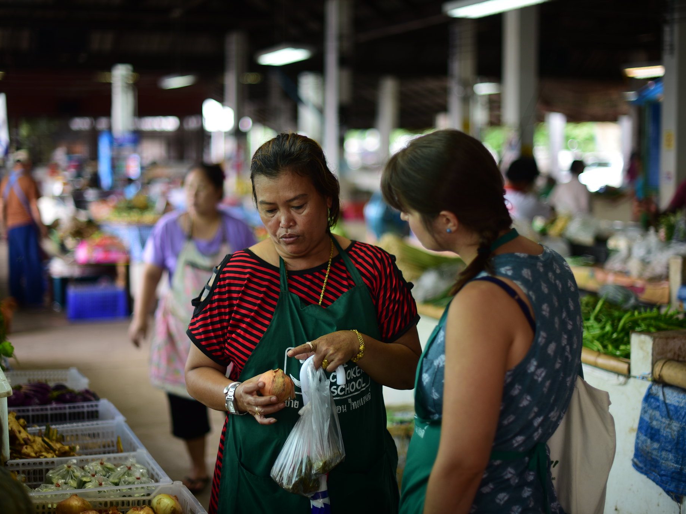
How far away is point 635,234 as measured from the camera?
537cm

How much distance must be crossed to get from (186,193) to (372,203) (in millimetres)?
7770

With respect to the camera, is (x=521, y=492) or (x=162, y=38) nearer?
(x=521, y=492)

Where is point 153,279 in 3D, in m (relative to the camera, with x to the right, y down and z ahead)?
(-1.02, 0.12, 3.62)

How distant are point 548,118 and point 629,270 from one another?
22928 millimetres

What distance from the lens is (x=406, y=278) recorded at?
15.6 ft

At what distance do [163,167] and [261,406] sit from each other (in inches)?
766

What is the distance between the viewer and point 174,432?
3518 mm

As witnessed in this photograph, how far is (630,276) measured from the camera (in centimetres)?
478

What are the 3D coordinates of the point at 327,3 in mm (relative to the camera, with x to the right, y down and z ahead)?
(-270, -4316, 11481)

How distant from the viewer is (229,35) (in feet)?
52.7

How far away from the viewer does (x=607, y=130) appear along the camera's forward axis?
125 feet

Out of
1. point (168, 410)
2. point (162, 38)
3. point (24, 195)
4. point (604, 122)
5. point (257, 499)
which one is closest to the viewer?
point (257, 499)

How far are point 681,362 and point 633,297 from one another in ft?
3.67

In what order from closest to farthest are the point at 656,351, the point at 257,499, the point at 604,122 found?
the point at 257,499 → the point at 656,351 → the point at 604,122

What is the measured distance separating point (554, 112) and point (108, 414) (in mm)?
23068

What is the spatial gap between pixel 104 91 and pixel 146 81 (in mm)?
1470

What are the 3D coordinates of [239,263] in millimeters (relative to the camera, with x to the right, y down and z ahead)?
(-279, 18, 1813)

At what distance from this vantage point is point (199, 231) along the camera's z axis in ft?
11.5

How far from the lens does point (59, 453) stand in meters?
2.52

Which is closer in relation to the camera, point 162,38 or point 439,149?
point 439,149

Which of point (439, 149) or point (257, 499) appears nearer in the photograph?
point (439, 149)

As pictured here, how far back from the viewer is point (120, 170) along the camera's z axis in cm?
1624
